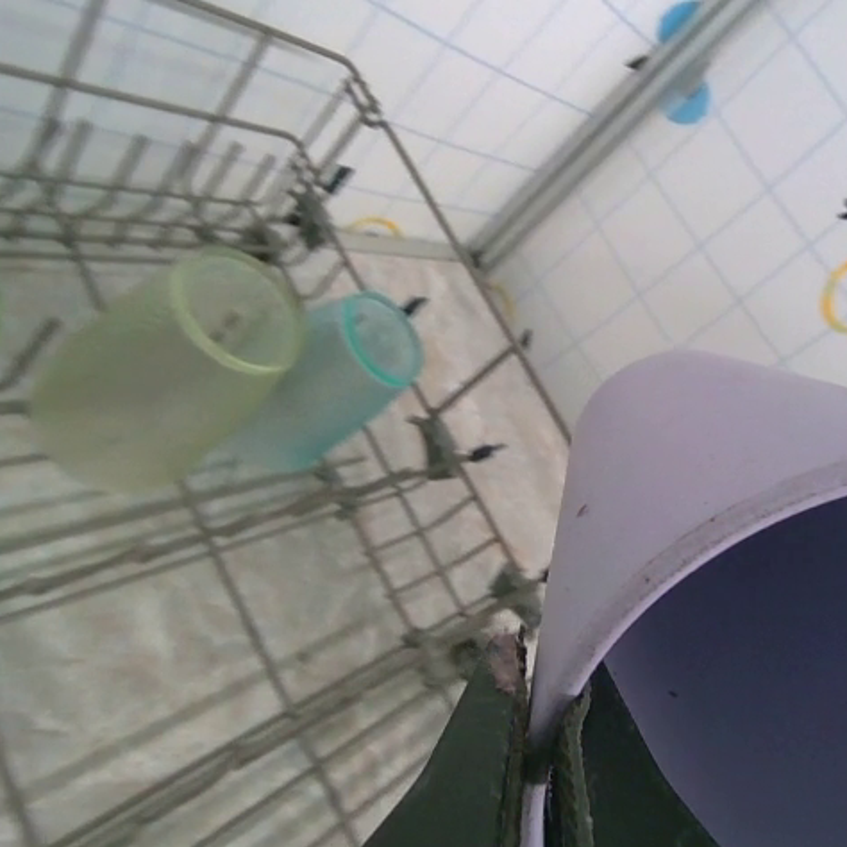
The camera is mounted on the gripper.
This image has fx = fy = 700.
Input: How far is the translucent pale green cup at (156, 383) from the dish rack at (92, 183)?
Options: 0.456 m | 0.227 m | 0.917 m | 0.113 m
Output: 0.227 m
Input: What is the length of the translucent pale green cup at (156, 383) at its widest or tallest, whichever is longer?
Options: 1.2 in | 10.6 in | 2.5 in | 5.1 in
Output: 5.1 in
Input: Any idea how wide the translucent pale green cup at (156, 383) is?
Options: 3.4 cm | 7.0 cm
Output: 7.0 cm
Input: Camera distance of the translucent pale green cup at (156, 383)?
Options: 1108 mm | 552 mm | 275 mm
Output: 275 mm
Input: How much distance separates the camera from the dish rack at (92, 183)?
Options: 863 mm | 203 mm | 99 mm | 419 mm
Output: 419 mm
